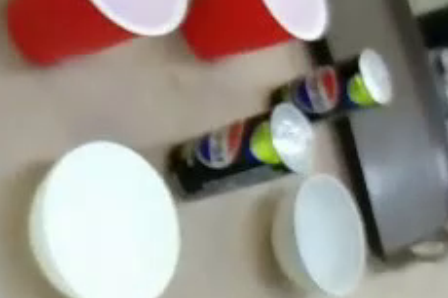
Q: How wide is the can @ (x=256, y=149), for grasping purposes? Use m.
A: 0.047m.
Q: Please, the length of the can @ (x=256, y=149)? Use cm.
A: 12.1cm.
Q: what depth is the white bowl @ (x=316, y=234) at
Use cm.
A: 63.8cm.
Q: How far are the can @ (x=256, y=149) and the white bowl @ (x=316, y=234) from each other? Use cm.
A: 17.2cm.
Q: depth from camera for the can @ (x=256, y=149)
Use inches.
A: 20.0in.
